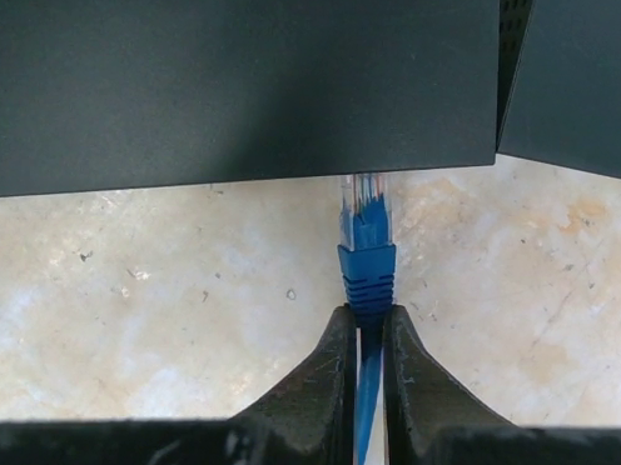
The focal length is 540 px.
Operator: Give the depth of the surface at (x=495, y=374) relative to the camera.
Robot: approximately 16.5 centimeters
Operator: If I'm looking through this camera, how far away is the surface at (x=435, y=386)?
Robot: approximately 8.6 centimeters
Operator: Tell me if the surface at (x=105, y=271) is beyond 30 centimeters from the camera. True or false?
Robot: false
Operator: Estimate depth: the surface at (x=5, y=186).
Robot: approximately 12.1 centimeters
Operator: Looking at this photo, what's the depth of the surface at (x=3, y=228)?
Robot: approximately 14.2 centimeters
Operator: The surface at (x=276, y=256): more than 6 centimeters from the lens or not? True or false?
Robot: true
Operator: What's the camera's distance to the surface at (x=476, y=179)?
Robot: approximately 14.7 centimeters
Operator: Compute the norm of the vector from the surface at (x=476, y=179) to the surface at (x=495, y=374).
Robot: approximately 6.4 centimeters
